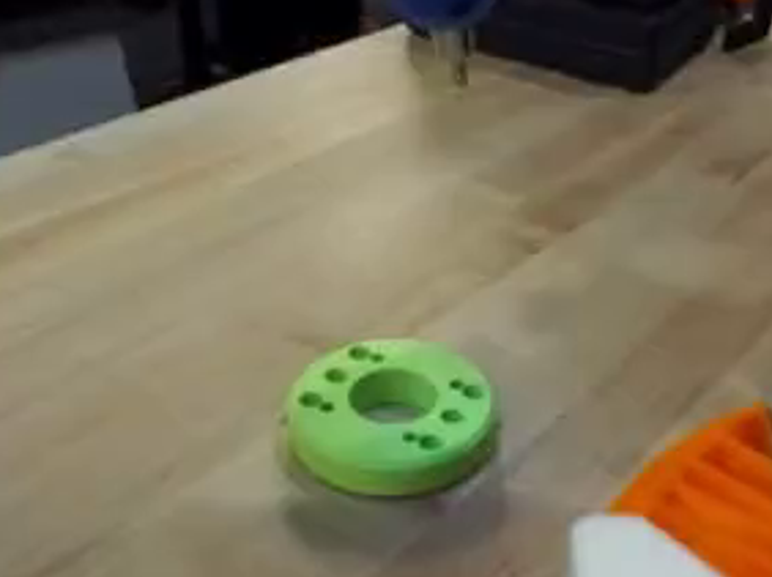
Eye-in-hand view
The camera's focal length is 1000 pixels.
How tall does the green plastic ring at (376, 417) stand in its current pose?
approx. 2.1 cm
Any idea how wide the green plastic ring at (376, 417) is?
approx. 8.8 cm
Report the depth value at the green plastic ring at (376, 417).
approx. 44.2 cm
